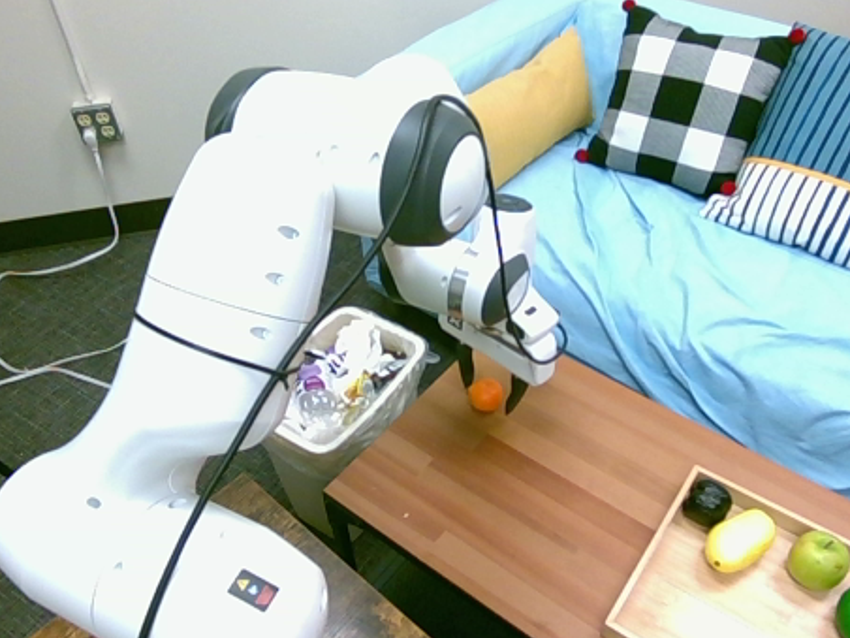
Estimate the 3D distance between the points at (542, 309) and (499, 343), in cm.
8.5
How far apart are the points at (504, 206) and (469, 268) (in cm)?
9.9
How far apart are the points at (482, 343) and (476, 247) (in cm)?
21.8
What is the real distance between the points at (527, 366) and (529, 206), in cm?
22.7
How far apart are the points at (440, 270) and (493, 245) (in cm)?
7.1
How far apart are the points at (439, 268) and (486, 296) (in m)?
0.07
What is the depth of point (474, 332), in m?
1.11
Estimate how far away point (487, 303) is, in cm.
90.1
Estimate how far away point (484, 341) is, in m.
1.10
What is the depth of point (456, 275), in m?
0.91
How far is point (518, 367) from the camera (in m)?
1.07
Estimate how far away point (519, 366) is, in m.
1.06
